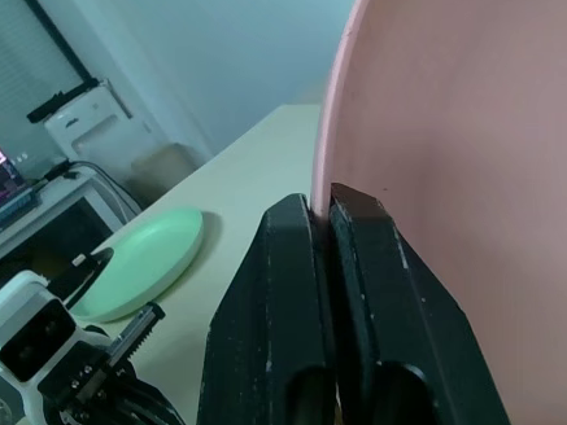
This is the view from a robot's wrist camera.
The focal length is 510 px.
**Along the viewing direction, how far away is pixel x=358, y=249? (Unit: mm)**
72 mm

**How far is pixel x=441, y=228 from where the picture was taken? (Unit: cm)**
12 cm

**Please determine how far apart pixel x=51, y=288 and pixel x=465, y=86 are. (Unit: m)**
0.32 m

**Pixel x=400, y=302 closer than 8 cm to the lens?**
yes

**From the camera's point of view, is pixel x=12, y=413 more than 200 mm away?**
yes

